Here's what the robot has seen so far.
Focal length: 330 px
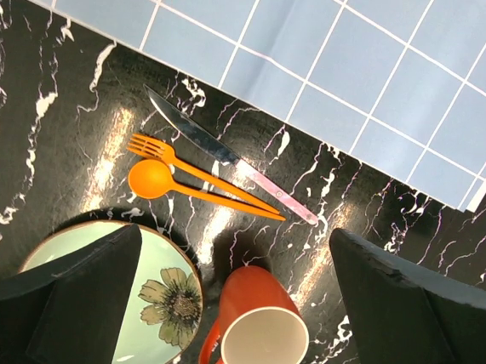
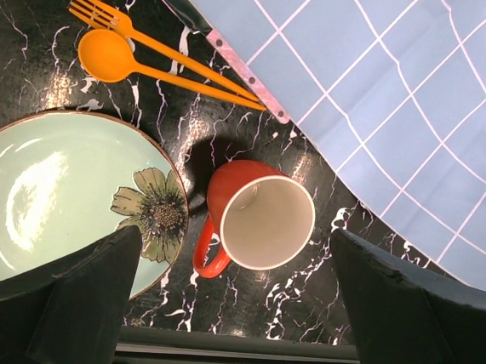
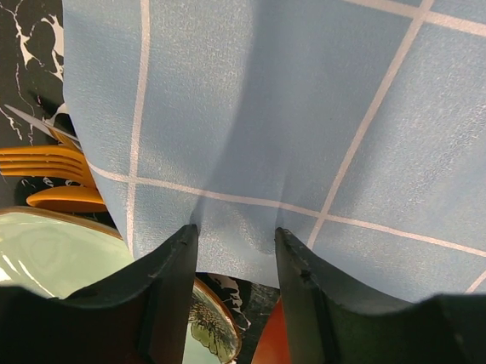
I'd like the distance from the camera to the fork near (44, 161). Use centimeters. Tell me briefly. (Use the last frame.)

Around 16.4 centimetres.

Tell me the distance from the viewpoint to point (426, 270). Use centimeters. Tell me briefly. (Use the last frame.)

Roughly 15.9 centimetres from the viewpoint.

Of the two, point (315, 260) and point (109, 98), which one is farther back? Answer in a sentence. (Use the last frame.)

I think point (109, 98).

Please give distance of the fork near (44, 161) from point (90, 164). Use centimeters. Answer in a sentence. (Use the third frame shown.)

That's roughly 4.1 centimetres.

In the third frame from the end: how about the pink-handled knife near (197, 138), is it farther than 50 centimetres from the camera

No.

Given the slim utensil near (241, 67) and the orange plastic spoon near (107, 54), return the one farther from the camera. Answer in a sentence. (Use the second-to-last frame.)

The more distant is the slim utensil.

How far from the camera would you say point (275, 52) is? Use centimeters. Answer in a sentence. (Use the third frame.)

It's roughly 10.9 centimetres from the lens.

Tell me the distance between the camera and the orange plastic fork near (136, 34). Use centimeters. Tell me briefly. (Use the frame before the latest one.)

Looks like 28.7 centimetres.

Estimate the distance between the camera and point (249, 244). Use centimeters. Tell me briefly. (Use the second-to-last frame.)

29.7 centimetres or so.

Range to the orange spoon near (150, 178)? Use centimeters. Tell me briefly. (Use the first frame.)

Roughly 33.8 centimetres from the viewpoint.

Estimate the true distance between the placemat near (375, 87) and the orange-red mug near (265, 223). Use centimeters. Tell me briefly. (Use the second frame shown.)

About 20.1 centimetres.

